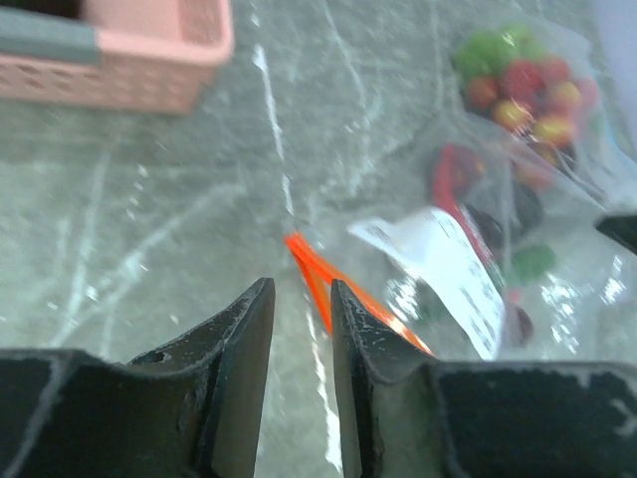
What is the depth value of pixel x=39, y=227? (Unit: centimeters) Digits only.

21.8

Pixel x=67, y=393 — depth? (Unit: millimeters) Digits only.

33

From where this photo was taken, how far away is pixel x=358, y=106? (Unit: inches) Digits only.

13.8

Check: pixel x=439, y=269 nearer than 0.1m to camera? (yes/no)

no

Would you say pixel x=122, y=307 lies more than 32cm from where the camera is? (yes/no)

no

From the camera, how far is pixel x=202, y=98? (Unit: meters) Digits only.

0.281

